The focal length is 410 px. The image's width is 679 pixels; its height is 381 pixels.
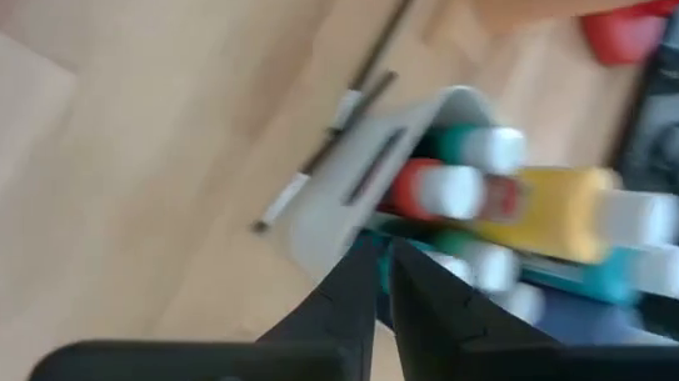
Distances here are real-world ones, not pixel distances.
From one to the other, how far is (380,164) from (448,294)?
15.0 cm

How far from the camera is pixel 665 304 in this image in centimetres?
198.8

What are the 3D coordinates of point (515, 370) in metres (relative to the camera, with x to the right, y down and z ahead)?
(0.019, 0.019, 0.041)

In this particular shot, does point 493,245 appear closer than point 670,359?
No

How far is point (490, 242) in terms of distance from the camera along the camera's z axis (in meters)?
0.227

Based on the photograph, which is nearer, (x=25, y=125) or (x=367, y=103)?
(x=25, y=125)

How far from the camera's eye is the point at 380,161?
220mm

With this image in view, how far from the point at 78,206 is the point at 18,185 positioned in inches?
1.00

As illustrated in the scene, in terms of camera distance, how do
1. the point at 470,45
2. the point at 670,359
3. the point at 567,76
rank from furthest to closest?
the point at 567,76
the point at 470,45
the point at 670,359

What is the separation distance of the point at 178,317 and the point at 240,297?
3.7cm

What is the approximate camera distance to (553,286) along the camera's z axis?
0.246 m

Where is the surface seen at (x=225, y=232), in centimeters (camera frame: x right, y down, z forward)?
(-6.8, 2.6, 24.3)

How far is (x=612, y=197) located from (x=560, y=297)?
0.080 meters

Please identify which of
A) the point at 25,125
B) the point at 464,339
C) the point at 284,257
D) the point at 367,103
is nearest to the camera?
the point at 464,339

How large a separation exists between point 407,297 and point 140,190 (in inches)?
7.16

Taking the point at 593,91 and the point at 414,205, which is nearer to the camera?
the point at 414,205

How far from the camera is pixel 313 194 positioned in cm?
26.1

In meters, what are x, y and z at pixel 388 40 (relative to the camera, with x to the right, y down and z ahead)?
(0.036, -0.109, 0.296)

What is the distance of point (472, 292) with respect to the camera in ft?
0.238

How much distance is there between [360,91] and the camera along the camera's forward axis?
11.28 inches

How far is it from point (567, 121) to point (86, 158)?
1.431 ft

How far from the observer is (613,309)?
0.219 metres

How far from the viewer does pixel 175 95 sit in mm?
224
